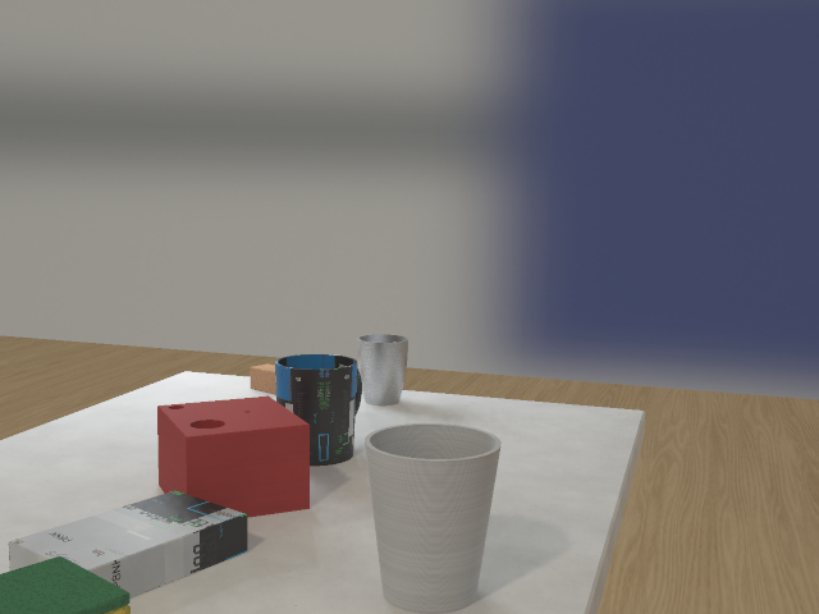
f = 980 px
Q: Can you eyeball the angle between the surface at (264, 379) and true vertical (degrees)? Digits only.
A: 0
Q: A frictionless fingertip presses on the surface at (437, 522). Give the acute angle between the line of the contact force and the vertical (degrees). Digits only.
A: 83
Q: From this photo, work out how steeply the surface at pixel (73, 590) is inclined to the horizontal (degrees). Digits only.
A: 0
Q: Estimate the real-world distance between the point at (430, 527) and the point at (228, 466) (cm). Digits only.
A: 20.7
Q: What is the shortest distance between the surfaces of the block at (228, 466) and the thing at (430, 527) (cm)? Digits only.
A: 13.0
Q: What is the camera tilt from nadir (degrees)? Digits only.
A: 82
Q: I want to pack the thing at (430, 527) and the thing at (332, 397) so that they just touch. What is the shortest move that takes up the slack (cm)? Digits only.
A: 22.2
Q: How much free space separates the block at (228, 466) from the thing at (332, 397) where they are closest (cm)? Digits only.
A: 2.6
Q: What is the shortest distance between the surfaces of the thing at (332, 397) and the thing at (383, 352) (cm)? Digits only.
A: 11.3
